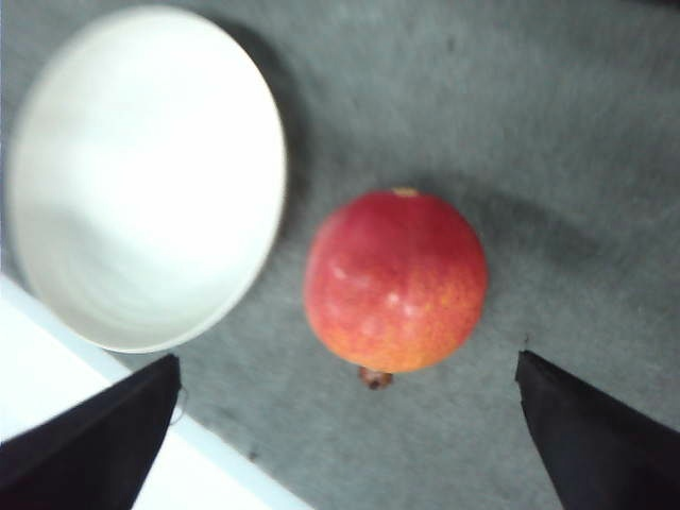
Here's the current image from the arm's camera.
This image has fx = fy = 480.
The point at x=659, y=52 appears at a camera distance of 211 mm.
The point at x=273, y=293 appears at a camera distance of 276 mm.
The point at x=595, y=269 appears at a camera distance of 219 mm.
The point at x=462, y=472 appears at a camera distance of 239 mm.
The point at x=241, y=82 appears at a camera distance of 270 mm.
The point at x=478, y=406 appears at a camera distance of 237 mm.
